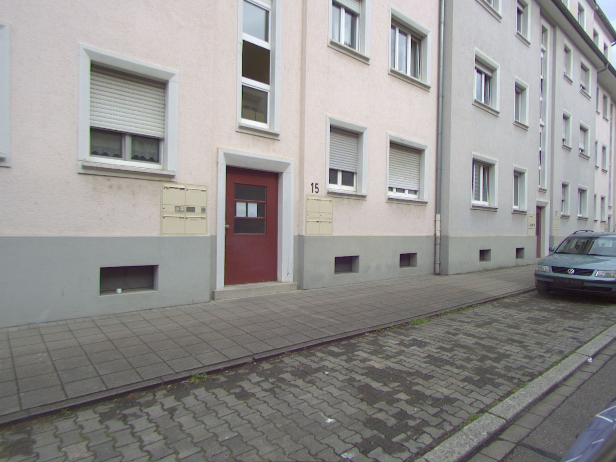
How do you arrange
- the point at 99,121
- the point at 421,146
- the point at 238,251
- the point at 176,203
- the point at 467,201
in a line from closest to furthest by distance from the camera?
the point at 99,121 < the point at 176,203 < the point at 238,251 < the point at 421,146 < the point at 467,201

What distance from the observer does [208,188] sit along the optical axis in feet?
21.0

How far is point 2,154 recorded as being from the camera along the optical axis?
14.8ft

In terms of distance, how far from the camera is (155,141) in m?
6.02

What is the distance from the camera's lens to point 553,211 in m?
16.7

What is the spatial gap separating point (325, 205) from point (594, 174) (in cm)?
1963

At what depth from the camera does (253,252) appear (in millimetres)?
7367

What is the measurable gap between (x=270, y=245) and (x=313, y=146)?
7.10 ft

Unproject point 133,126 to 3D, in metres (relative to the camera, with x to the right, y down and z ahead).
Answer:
(-2.64, -1.51, 5.69)

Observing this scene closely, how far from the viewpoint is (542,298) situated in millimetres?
8453

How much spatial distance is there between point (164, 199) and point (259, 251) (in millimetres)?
2182

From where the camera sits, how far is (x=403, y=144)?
1025 cm

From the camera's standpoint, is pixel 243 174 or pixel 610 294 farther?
pixel 610 294

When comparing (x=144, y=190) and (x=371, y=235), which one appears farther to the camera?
(x=371, y=235)

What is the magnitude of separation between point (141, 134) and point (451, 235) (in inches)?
331

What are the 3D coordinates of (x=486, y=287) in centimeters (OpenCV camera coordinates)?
(412, 127, 895)

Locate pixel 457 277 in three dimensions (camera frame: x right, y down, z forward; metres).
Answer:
(3.99, 1.18, 10.34)

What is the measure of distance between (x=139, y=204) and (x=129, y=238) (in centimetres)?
51

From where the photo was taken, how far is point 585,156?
766 inches

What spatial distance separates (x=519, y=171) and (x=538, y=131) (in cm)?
201

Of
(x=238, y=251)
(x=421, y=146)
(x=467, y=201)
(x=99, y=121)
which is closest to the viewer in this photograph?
(x=99, y=121)

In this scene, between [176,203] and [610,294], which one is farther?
[610,294]

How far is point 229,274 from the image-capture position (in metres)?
7.02
